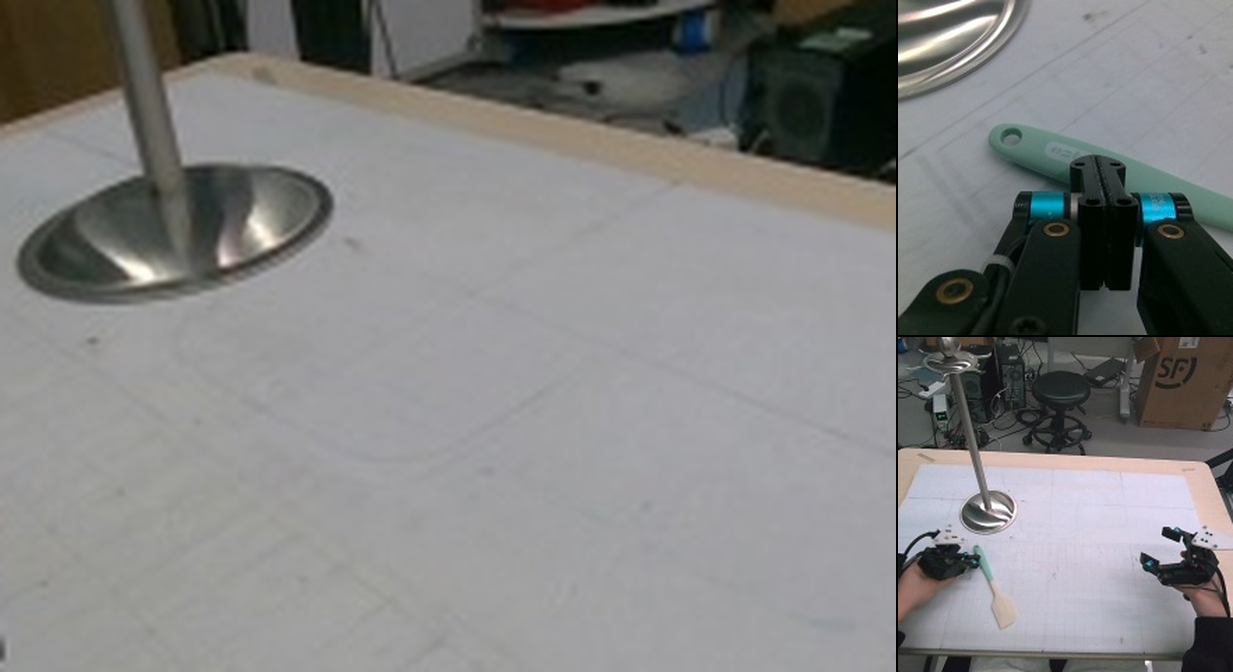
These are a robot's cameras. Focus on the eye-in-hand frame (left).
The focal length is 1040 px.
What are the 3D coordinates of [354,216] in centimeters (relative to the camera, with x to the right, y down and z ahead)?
(-4.3, -5.3, 47.3)

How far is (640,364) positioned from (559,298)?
55 mm

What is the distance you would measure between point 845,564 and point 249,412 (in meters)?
0.18

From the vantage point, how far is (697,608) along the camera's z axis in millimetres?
242

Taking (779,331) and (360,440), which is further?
(779,331)

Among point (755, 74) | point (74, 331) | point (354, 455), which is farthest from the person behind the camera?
point (755, 74)

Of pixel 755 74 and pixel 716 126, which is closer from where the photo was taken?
pixel 755 74

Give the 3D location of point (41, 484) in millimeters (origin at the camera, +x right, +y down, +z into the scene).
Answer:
(-126, 46, 310)

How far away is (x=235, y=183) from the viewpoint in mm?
496

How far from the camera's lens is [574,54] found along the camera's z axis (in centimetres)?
300.5

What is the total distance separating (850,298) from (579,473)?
0.446ft

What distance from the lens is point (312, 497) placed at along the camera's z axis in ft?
0.96

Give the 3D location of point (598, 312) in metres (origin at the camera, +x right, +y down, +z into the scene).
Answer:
(0.052, -0.008, 0.374)

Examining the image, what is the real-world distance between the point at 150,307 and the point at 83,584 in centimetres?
16.5

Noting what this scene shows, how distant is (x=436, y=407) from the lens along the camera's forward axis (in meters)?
0.33

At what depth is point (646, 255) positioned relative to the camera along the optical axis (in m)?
0.41

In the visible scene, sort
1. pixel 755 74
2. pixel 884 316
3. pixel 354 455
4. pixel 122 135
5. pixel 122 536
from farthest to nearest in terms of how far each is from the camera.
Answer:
pixel 755 74
pixel 122 135
pixel 884 316
pixel 354 455
pixel 122 536

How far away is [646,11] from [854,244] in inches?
104.53

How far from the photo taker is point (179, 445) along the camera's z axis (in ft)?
1.05

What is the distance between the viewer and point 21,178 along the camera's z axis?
0.57 metres

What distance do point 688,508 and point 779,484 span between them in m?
0.03

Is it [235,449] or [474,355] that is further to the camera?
[474,355]

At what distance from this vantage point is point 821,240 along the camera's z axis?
0.41m
